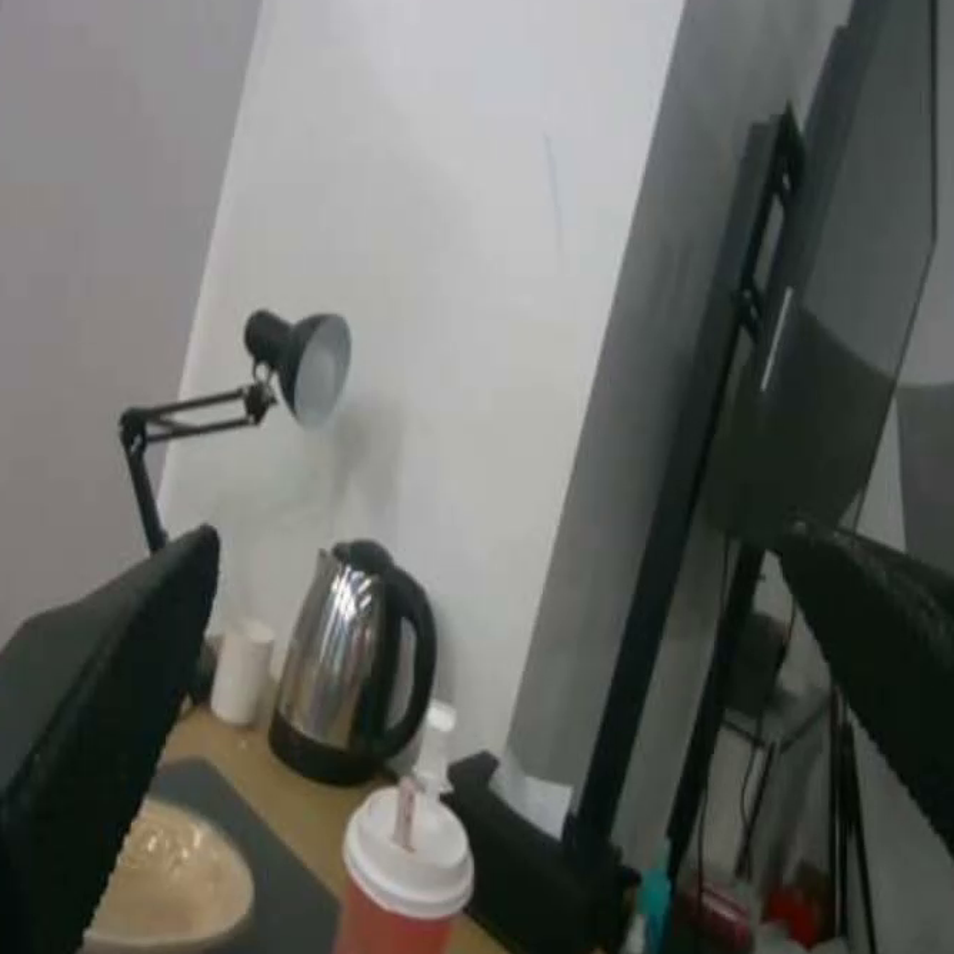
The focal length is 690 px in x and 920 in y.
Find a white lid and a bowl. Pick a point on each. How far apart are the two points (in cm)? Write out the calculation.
White lid: pixel (423, 880), depth ≈ 43.3 cm
Bowl: pixel (180, 887), depth ≈ 59.5 cm
Offset across the image ≈ 22.8 cm
Depth offset = 59.5 − 43.3 = 16.2 cm
Total distance = √(offset across the image² + depth offset²) = √(22.8² + 16.2²) = 28.0 cm
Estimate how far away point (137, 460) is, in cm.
105.1
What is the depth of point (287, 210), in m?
1.25
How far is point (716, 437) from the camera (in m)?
0.99
